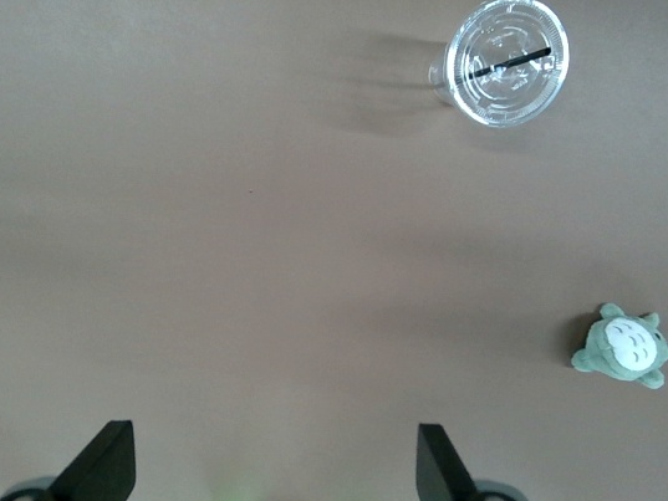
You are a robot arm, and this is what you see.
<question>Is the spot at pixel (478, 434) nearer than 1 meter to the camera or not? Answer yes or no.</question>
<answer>Yes.</answer>
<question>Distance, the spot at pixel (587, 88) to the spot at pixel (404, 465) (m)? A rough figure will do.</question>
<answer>0.53 meters.</answer>
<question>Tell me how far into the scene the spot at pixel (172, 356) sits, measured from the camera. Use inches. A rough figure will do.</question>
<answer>24 inches.</answer>
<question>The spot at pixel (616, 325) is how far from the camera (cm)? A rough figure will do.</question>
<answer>58 centimeters.</answer>
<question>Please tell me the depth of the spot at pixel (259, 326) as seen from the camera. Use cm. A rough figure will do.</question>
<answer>60 centimeters.</answer>
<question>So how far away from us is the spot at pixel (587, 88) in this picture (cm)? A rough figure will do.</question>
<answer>54 centimeters.</answer>
